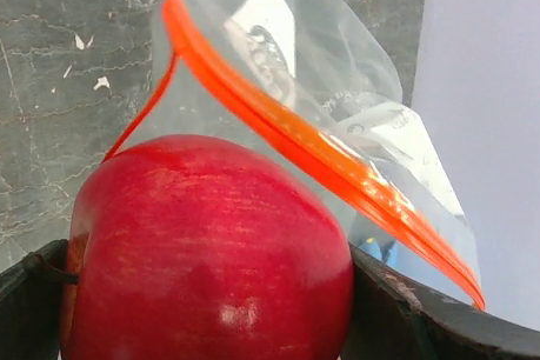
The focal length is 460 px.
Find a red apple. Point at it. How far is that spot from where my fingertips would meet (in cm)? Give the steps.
Where the fingertips would meet: pixel (198, 250), depth ≈ 14.9 cm
Red apple: pixel (207, 308), depth ≈ 9.1 cm
Ahead = object depth - fingertip depth = 9.1 - 14.9 = -5.8 cm
Right of the fingertips ≈ 0.3 cm
Down from the fingertips ≈ 0.4 cm
Straight-line distance = √(ahead² + right² + down²) = √((-5.8)² + 0.3² + 0.4²) = 5.8 cm
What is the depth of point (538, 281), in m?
0.57
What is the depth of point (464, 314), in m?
0.09
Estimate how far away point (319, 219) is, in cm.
11.1
